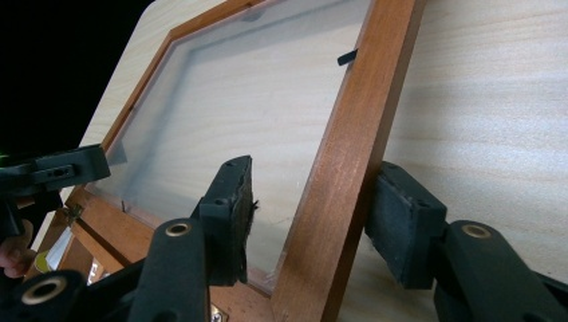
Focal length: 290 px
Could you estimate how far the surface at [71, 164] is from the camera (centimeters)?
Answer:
20.4
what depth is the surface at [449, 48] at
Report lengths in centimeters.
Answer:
12.7
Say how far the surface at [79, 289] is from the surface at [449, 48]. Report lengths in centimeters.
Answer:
15.2
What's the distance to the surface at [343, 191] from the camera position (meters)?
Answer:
0.080
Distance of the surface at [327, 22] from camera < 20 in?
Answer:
yep
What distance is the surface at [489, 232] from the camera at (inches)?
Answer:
2.5
